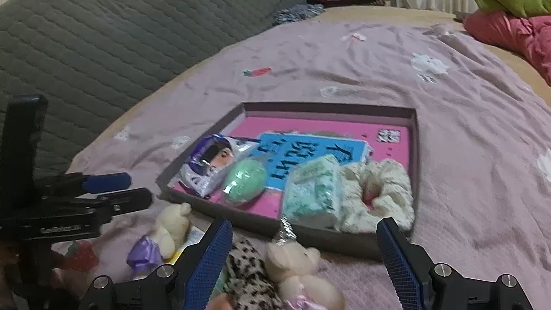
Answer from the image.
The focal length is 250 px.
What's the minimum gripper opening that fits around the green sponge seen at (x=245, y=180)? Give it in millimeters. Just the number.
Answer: 39
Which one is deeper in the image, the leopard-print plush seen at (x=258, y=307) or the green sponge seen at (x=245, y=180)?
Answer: green sponge
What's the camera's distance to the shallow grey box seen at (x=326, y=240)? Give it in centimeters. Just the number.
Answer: 19
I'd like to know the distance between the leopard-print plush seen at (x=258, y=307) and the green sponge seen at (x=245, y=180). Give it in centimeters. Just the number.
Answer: 13
